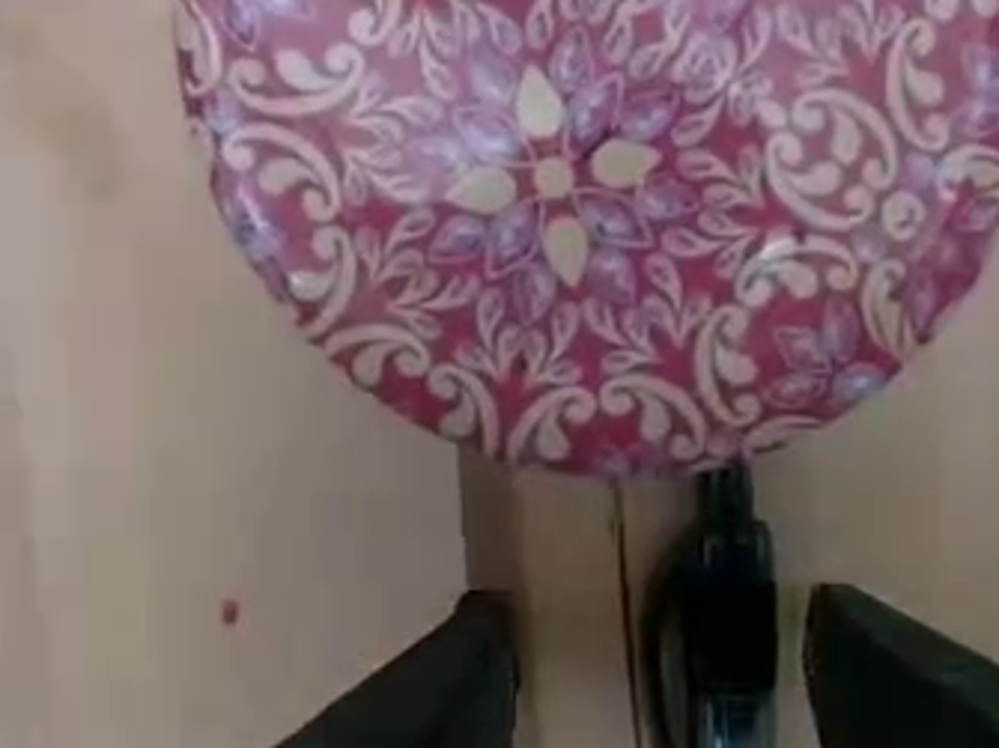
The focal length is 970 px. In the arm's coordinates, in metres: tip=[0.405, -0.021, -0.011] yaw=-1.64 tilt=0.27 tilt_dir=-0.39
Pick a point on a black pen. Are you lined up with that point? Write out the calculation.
Black pen: at (720, 674)
Spot straight below the gripper: (661, 621)
Gap right in the image ≈ 0.005 m
Gap up in the image ≈ -0.005 m
Image right, in the arm's axes = (cos(yaw), sin(yaw)) = (cos(-1.64), sin(-1.64)) = (-0.069, -0.998)
Image up, in the arm's axes = (-sin(yaw), cos(yaw)) = (0.998, -0.069)
Move = gap right * image right + gap up * image up = 0.005 * (-0.069, -0.998) + (-0.005) * (0.998, -0.069) = (-0.005, -0.005) m
New position = tip + move = (0.405, -0.021) + (-0.005, -0.005) = (0.400, -0.026) m
Length of the move = sqrt((-0.005)^2 + (-0.005)^2) = 0.007 m
Lined up (within 0.02 m)? 0.007 < 0.02, so yes
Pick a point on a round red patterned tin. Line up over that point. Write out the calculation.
Round red patterned tin: at (609, 156)
Spot straight below the gripper: (661, 621)
Gap right in the image ≈ -0.012 m
Gap up in the image ≈ 0.041 m
Image right, in the arm's axes = (cos(yaw), sin(yaw)) = (cos(-1.64), sin(-1.64)) = (-0.069, -0.998)
Image up, in the arm's axes = (-sin(yaw), cos(yaw)) = (0.998, -0.069)
Move = gap right * image right + gap up * image up = -0.012 * (-0.069, -0.998) + 0.041 * (0.998, -0.069) = (0.042, 0.009) m
New position = tip + move = (0.405, -0.021) + (0.042, 0.009) = (0.447, -0.012) m
Length of the move = sqrt(0.042^2 + 0.009^2) = 0.043 m
Lined up before the move (within 0.02 m)? 0.043 >= 0.02, so no
